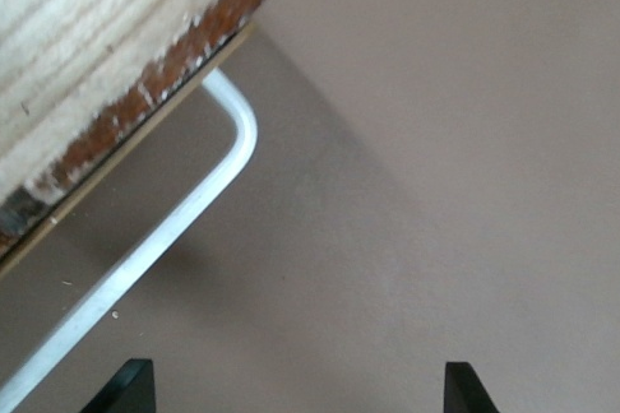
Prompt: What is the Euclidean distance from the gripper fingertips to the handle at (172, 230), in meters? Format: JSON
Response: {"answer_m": 0.170}

